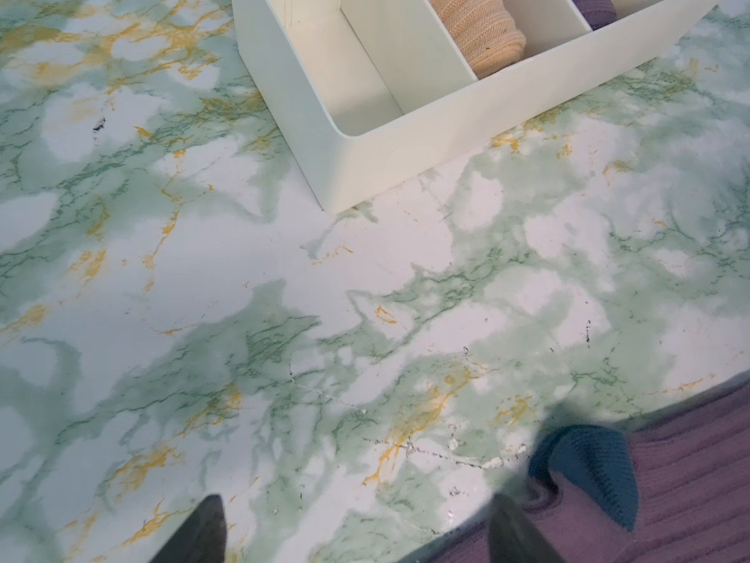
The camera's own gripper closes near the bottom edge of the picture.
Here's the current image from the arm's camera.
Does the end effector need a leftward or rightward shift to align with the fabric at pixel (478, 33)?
right

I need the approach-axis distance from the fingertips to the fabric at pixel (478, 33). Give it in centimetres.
16.9

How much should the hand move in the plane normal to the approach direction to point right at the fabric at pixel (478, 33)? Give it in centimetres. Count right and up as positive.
(6.4, 9.6)

